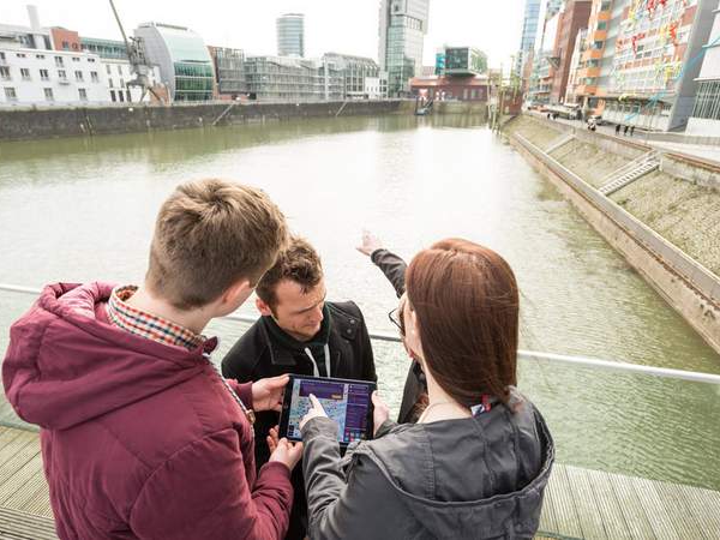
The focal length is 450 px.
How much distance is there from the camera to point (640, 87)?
34598mm

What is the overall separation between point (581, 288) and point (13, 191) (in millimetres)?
22521

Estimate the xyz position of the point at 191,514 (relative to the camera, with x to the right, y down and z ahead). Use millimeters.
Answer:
(-370, 535, 981)

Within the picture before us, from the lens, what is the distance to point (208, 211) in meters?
1.00

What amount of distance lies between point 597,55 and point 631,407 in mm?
55478

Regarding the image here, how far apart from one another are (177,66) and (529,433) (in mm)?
76068

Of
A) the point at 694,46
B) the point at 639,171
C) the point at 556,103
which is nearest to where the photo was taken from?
the point at 639,171

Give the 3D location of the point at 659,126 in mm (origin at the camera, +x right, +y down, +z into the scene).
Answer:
(20772, -9946, 31388)

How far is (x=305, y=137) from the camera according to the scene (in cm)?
4661

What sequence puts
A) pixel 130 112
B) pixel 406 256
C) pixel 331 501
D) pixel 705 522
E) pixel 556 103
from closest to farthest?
pixel 331 501
pixel 705 522
pixel 406 256
pixel 130 112
pixel 556 103

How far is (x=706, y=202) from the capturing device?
42.6 ft

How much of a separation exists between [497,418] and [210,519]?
0.69m

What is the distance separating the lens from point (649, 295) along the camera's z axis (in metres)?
11.2

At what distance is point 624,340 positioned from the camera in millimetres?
9281

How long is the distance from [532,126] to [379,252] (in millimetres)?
53145

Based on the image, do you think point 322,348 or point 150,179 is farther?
point 150,179

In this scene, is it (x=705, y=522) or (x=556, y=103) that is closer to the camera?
(x=705, y=522)

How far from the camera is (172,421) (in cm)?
91

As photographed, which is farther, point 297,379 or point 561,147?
point 561,147

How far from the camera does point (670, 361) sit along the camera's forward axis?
8566 millimetres

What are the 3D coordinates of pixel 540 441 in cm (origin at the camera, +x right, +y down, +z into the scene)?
(45, 42, 112)

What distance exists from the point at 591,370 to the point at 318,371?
136cm

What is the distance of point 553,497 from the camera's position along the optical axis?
251cm
